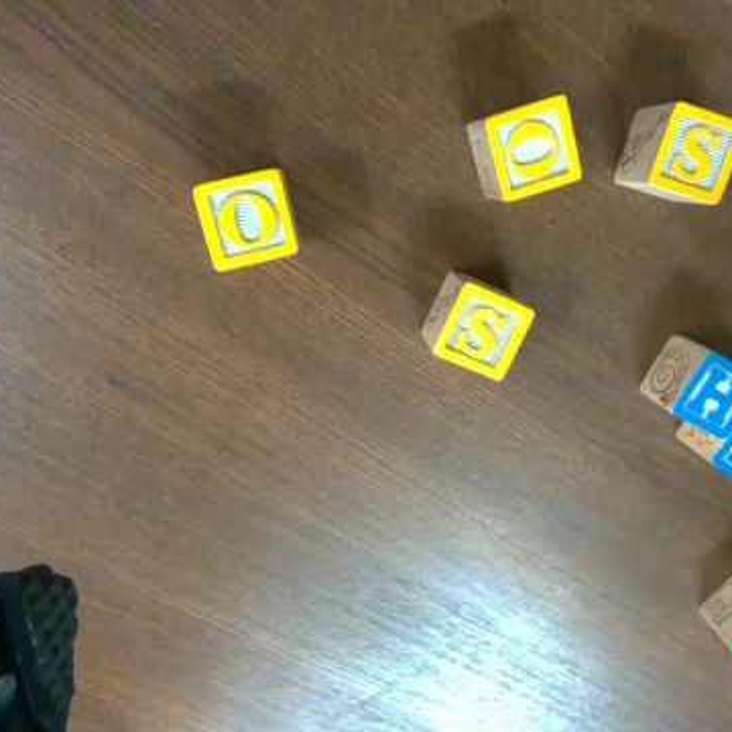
Input: How far across, left or right, is the yellow-faced wooden cube at (480,322) from the jaws (inches)?
Output: right by 1.3 inches
Input: In a straight line, how far is the yellow cube at (245,212) from the fingertips (inches)?
Output: around 6.6 inches
Input: Looking at this photo, what's the depth of the yellow-faced wooden cube at (480,322) (inches)?
Output: around 9.8 inches
